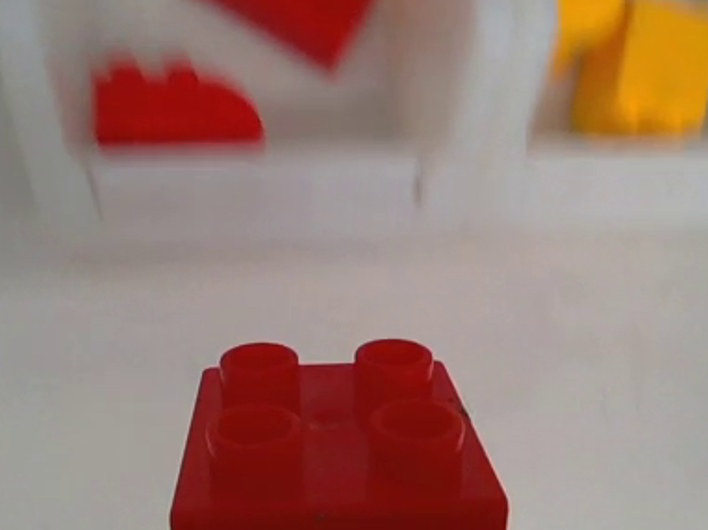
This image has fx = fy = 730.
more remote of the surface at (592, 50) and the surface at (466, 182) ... The surface at (592, 50).
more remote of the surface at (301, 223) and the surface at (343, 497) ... The surface at (301, 223).
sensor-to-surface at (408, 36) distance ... 23.3 centimeters.
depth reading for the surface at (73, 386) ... 22.2 centimeters.
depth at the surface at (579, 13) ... 23.9 centimeters.
